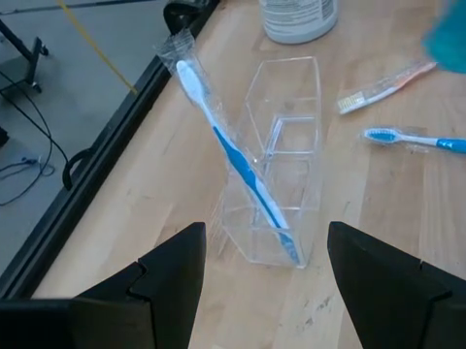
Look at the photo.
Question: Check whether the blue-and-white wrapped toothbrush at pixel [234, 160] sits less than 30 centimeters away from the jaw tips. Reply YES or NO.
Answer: YES

